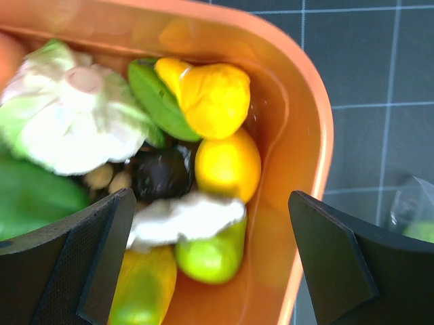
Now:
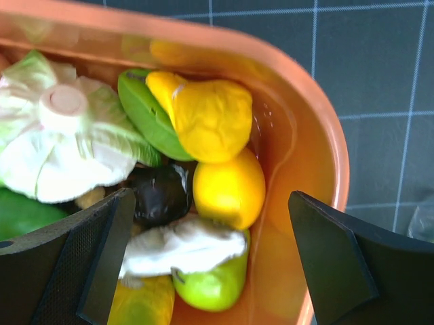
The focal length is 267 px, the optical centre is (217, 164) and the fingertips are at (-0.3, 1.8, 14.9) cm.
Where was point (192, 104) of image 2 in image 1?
[198, 82]
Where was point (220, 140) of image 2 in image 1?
[222, 114]
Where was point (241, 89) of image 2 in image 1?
[240, 71]
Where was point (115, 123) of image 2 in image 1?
[127, 103]
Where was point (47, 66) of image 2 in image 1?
[66, 52]
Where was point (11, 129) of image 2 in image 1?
[34, 105]
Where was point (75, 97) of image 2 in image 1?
[93, 77]
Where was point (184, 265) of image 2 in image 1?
[188, 231]
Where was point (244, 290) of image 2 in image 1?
[242, 264]
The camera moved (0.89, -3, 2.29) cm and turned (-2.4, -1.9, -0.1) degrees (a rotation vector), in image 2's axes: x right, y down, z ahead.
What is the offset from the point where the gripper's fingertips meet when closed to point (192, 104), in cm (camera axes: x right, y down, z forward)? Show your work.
Same point in image 1: (198, 82)
Lens distortion: small
Without the rotation = (198, 82) rotated by (2.4, 1.9, 0.1) degrees = (207, 70)
Parallax in y = 70 - 104 = -34 px
Pixels from centre = 70 - 164 = -94 px
Depth = (focal length × move down - pixels from centre × move ahead) / parallax = (267 × (-3) - (-94) × 2.29) / (-34) = (-801 - (-215.26)) / (-34) = -585.74 / (-34) = 17.2 cm
Right of the camera = (x - centre x) × depth / focal length = (192 - 217) × 17.2 / 267 = -1.6 cm
Down from the camera = (y - centre y) × depth / focal length = (104 - 164) × 17.2 / 267 = -3.9 cm
From the fingertips = (right, down, depth) - fingertips = (-1.6, -3.9, 17.2) - (-0.3, 1.8, 14.9) = (-1.3, -5.7, 2.3) cm
Between the fingers? no
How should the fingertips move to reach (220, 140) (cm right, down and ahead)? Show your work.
Same point in image 1: (222, 114)
Lens distortion: small
Without the rotation = (222, 114) rotated by (2.4, 1.9, 0.1) degrees = (231, 102)
Parallax in y = 102 - 140 = -38 px
Pixels from centre = 102 - 164 = -62 px
Depth = (focal length × move down - pixels from centre × move ahead) / parallax = (267 × (-3) - (-62) × 2.29) / (-38) = (-801 - (-141.98)) / (-38) = -659.02 / (-38) = 17.3 cm
Right of the camera = (x - centre x) × depth / focal length = (220 - 217) × 17.3 / 267 = 0.2 cm
Down from the camera = (y - centre y) × depth / focal length = (140 - 164) × 17.3 / 267 = -1.6 cm
From the fingertips = (right, down, depth) - fingertips = (0.2, -1.6, 17.3) - (-0.3, 1.8, 14.9) = (0.5, -3.4, 2.4) cm
Between the fingers? no
